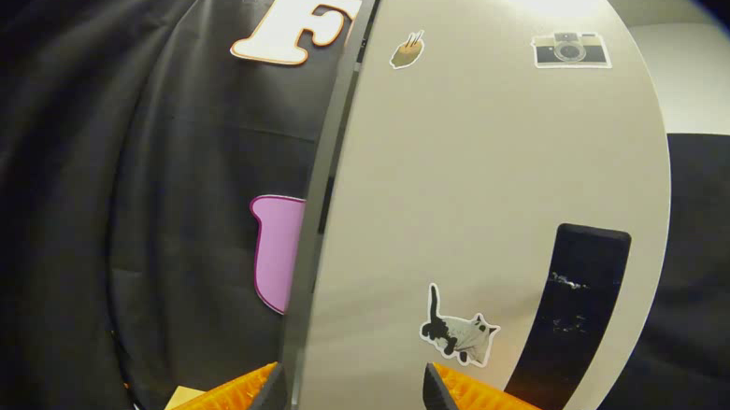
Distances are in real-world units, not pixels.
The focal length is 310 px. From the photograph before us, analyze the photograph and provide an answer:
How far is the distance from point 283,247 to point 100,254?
390 millimetres

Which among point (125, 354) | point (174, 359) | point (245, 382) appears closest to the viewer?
point (245, 382)

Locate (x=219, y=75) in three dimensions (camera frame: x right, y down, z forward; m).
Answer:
(-0.312, -0.334, 0.543)

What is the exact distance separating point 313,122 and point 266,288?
415mm

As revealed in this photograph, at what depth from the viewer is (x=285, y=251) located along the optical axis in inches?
23.60

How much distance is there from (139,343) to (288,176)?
540 mm

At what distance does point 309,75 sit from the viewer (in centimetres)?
59.9

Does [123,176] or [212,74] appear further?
[212,74]

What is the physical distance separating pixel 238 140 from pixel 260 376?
0.563 m

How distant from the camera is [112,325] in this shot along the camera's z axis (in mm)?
401

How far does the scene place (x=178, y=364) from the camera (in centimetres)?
51.7

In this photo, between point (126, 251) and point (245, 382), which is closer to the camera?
point (245, 382)

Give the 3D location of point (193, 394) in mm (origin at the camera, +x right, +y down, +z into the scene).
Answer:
(-438, 528, 512)

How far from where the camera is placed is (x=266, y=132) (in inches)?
23.03

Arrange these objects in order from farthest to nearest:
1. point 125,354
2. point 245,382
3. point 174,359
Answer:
point 174,359 > point 125,354 > point 245,382

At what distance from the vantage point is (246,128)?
571 millimetres

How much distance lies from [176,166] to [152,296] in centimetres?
31.6

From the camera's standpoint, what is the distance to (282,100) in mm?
588

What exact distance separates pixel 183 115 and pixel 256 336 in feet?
1.928

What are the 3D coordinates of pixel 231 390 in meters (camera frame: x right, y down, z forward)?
(-0.056, 0.085, 0.091)

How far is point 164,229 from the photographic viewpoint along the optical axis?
51.6cm

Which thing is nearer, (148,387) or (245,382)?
(245,382)

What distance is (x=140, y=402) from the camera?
0.406m
